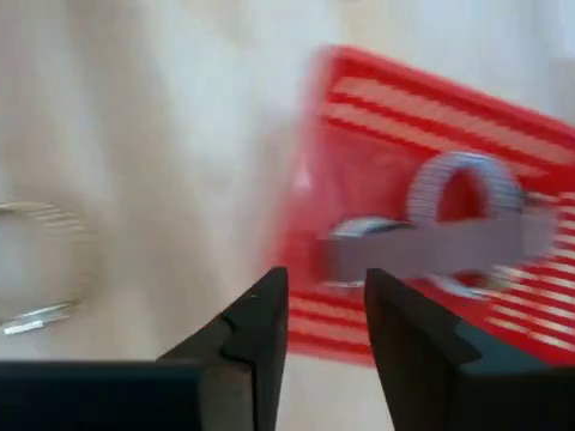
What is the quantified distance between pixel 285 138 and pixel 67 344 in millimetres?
142

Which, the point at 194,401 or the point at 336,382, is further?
the point at 336,382

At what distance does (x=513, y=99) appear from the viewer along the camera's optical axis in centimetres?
22.4

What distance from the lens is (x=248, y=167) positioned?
19.5 centimetres

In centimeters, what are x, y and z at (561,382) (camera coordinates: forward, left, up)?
(3.8, -2.7, -1.7)

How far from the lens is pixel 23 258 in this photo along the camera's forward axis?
0.574 feet

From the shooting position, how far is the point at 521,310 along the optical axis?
0.647 ft

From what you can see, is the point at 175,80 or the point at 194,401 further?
the point at 175,80

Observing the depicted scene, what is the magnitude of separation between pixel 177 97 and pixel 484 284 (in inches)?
6.80

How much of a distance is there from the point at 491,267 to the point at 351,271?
6.1 cm

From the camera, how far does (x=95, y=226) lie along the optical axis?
18.1cm

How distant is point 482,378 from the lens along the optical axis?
0.052 metres

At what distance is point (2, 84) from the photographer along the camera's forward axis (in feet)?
0.566

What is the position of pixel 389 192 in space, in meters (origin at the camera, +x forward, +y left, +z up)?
(0.207, -0.054, 0.012)

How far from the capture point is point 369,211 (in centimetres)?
20.5

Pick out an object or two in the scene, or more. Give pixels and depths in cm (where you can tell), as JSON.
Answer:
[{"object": "ring", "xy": [14, 263]}, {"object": "red bin", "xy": [387, 108], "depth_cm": 17.7}]

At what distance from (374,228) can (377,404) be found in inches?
3.86

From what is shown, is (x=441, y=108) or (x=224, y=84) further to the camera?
(x=224, y=84)
